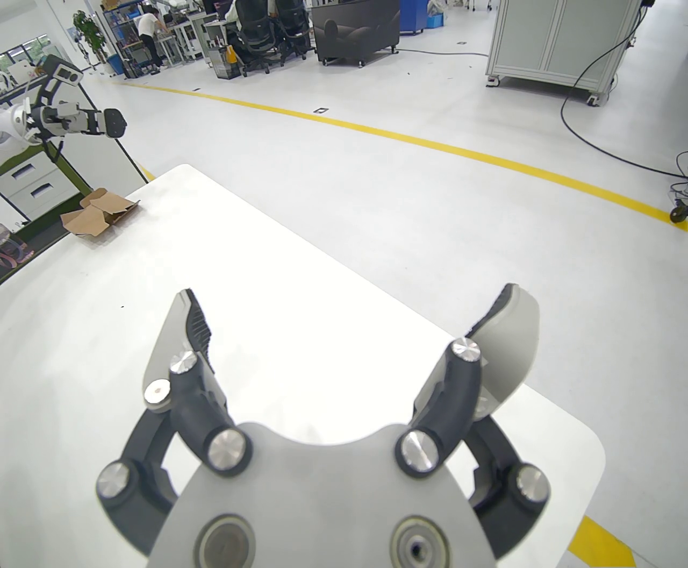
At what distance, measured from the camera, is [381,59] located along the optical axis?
10.149 ft

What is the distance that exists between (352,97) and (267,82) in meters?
1.32

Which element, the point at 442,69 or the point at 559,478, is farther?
the point at 442,69

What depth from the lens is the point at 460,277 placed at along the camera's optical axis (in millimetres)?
1082

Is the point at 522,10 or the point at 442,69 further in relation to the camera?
the point at 442,69

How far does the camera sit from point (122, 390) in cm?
34.2

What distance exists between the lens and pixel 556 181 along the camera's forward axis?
137.0cm

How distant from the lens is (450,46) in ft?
10.52

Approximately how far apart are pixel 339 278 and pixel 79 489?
0.43 m

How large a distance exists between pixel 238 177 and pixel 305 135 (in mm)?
661

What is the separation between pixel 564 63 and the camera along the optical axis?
5.761 feet

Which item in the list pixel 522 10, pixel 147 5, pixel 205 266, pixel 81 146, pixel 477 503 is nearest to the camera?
pixel 477 503

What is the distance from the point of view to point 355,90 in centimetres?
252.7

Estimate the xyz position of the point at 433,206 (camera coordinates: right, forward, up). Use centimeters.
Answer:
(51.2, 136.7, 34.3)

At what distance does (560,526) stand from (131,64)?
610.7cm

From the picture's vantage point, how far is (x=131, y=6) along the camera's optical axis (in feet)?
11.01

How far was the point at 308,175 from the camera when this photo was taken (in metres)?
1.69

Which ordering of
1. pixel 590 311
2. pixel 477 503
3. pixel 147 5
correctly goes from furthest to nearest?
1. pixel 147 5
2. pixel 590 311
3. pixel 477 503

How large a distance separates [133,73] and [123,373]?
5708 mm

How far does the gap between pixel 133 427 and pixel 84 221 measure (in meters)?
0.50

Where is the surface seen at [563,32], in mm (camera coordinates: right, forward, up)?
(1633, 1611, 1723)

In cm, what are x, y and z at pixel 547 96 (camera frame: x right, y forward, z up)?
(183.9, 206.3, 152.3)

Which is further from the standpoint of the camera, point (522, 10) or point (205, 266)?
point (522, 10)
